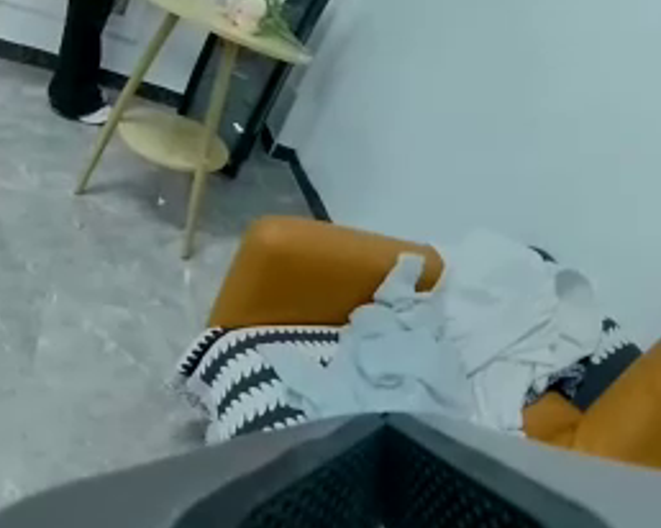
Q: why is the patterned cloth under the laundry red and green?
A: It isn't red and green; the patterned cloth is black and white.
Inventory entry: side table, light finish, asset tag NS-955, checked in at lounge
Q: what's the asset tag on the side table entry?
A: The asset tag is NS-955.
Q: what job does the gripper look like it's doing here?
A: It looks like it's about to pick up the pale clothes piled on the seat.
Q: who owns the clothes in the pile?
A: I can't tell who owns them from a photo.
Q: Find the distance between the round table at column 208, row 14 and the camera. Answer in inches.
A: about 30.7 inches
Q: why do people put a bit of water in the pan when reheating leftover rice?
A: The water turns to steam and softens the dried-out grains.
